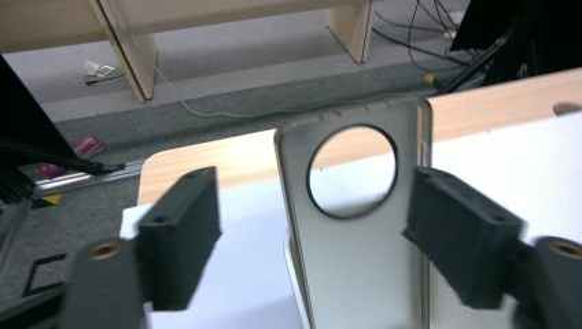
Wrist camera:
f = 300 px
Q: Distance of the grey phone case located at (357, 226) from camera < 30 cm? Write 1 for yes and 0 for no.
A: 1
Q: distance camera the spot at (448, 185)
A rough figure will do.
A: 8 cm
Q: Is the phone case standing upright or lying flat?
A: The phone case is standing upright.
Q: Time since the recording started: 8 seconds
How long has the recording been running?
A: The recording has been running for 8 seconds.
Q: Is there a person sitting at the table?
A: No, nobody is visible.
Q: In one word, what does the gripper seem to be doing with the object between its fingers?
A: Grasping
